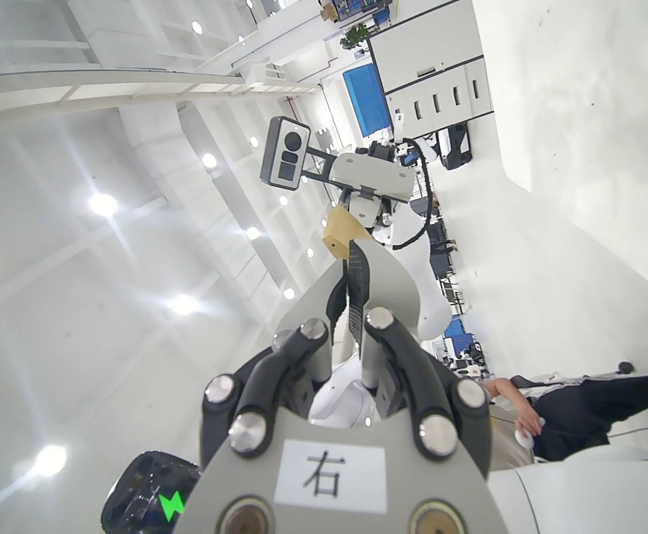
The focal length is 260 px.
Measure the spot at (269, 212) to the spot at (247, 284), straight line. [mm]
1600 mm
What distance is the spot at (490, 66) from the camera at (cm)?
41.7 cm
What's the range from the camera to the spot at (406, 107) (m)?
1.506 m
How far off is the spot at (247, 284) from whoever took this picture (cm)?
443.6 cm
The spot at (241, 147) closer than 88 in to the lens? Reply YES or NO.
NO
